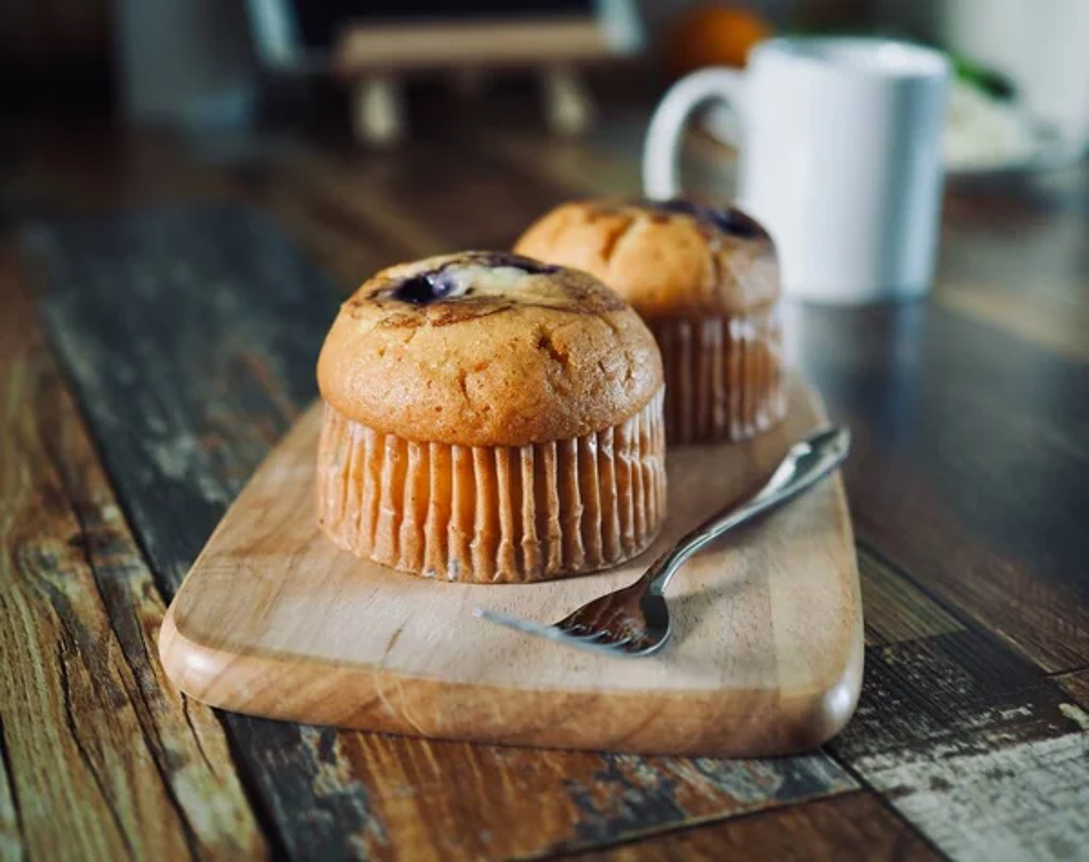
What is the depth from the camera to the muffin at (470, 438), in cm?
22.0
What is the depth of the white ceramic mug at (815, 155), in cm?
38.2
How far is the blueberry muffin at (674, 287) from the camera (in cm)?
27.3
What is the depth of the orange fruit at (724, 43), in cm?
61.8
